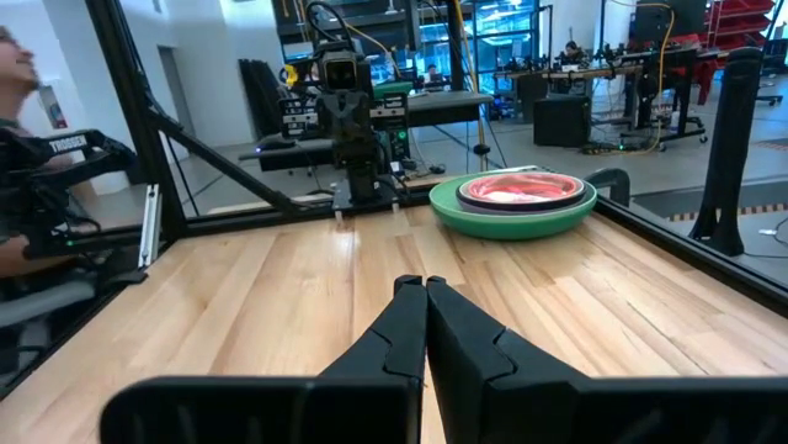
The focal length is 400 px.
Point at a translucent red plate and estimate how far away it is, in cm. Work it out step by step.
Position in the image: (515, 191)
Opposite edges: (457, 191), (584, 191)
Size in the image = 584 - 457 = 127 px
Actual size ≈ 17.8 cm
Depth = focal length * actual size / size in the image = 400 * 17.8 / 127 = 56.1 cm
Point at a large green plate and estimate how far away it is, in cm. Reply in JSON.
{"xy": [546, 223], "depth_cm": 52.0}
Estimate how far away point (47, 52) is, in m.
4.102
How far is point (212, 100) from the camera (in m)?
5.291
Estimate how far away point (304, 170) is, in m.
1.256
